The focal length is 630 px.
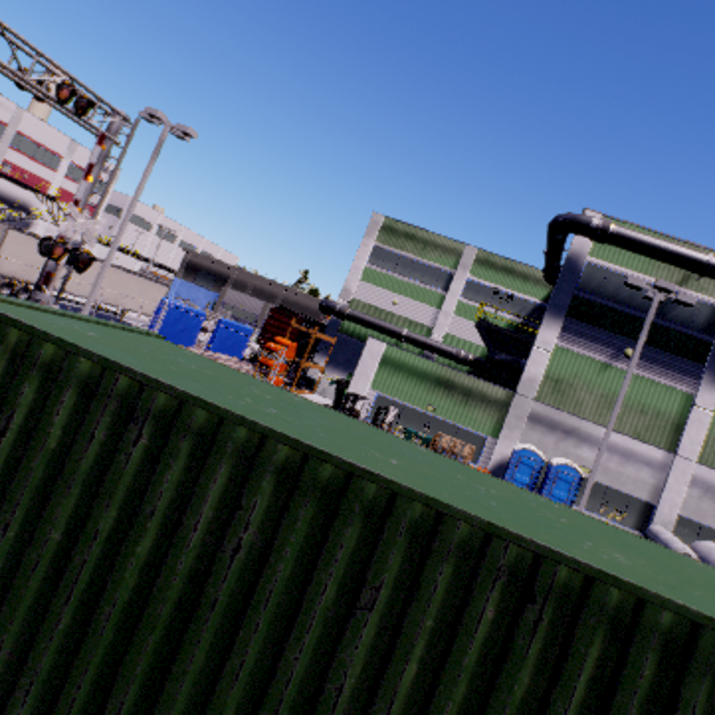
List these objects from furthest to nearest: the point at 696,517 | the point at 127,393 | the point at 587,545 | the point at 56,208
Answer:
the point at 56,208
the point at 696,517
the point at 127,393
the point at 587,545

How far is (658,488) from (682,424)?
3208mm

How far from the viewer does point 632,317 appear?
97.2 feet

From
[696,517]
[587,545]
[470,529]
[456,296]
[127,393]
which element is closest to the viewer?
[470,529]

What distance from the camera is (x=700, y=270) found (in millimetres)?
27606

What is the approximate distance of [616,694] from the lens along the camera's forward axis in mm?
2786

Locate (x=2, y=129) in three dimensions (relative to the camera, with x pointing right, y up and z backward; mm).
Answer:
(-35490, 23377, -68750)

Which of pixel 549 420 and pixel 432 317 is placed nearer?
pixel 549 420

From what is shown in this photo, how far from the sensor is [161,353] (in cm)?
488

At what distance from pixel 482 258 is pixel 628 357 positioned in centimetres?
2040

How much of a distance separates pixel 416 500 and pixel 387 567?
1.15 feet

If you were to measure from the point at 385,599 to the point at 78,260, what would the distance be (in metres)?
22.0

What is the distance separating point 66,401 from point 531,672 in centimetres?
278

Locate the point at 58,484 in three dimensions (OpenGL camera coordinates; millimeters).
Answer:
(-1558, -665, -3652)

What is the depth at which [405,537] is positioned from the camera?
10.3 feet

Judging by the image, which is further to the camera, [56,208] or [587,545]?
[56,208]

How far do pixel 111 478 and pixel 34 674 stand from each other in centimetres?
104

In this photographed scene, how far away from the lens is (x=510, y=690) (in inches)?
115

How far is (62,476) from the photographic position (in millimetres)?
3652

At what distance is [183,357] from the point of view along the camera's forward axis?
5177 mm

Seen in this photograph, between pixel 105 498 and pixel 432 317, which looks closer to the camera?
pixel 105 498

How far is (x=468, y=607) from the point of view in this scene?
3.00 meters

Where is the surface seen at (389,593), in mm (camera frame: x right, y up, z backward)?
(175, -1139, -3140)
